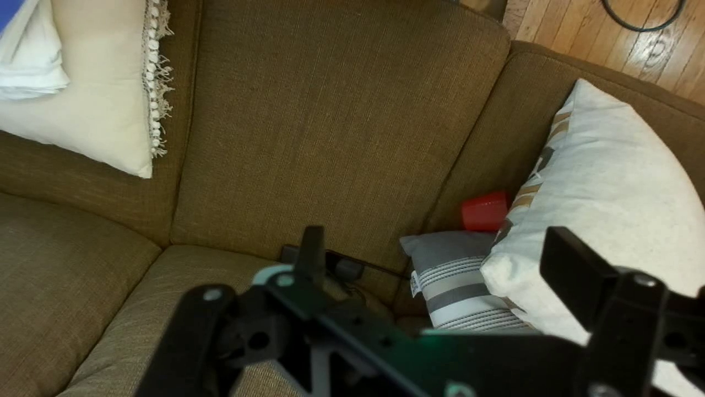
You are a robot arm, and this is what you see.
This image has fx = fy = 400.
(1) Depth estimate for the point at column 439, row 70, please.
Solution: Approximately 0.716 meters.
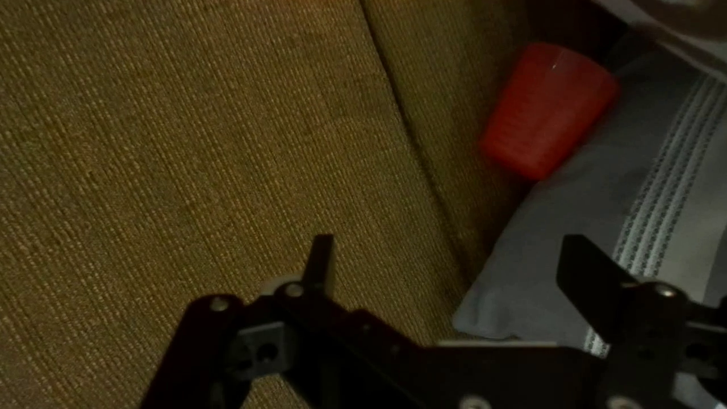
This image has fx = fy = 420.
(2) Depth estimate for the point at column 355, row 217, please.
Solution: Approximately 0.313 meters.
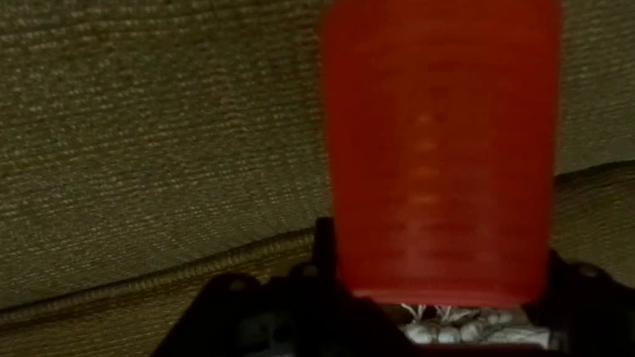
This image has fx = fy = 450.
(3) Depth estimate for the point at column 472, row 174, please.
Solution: Approximately 0.118 meters.
